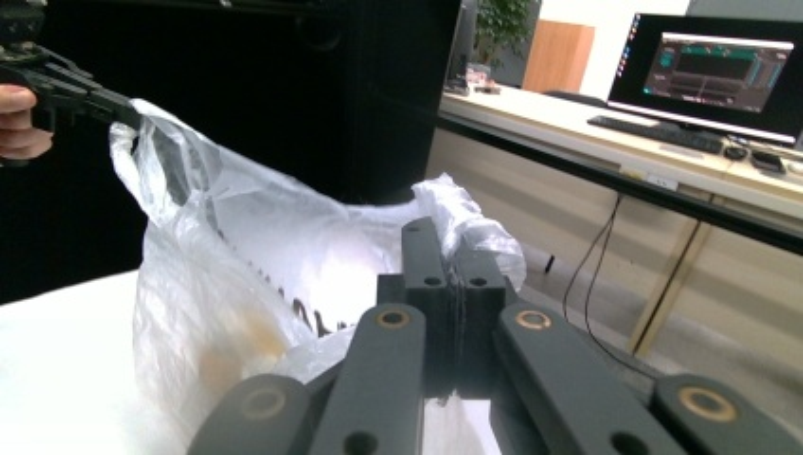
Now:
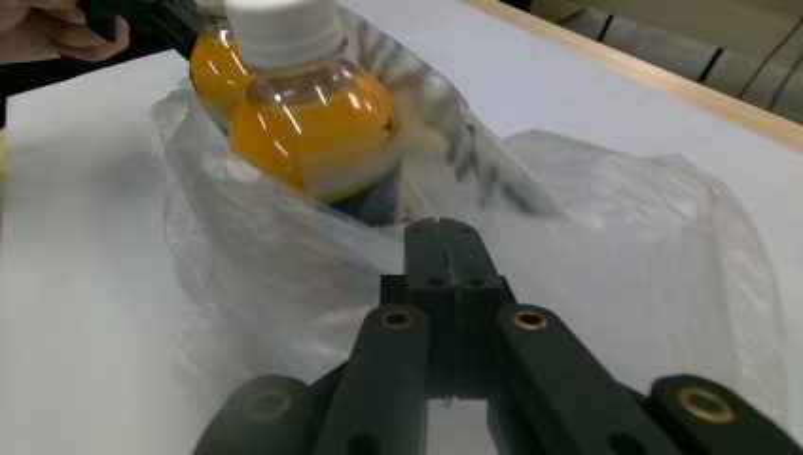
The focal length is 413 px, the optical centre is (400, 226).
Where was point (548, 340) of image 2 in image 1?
on the gripper
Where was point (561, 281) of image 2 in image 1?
out of view
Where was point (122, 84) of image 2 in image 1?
[84, 307]
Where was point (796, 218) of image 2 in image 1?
hidden
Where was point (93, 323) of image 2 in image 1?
out of view
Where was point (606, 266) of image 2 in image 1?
out of view
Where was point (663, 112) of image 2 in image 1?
hidden
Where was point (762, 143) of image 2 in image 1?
hidden
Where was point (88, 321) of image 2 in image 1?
out of view
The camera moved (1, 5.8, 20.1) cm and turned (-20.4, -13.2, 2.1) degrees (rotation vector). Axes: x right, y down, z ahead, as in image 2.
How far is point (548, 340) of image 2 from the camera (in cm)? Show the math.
Same point in image 1: it moves with the camera, so can't triangulate
Estimated depth ≈ 6.5 cm
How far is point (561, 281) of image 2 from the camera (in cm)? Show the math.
Same point in image 1: out of view, so can't triangulate
Estimated depth ≈ 22.3 cm
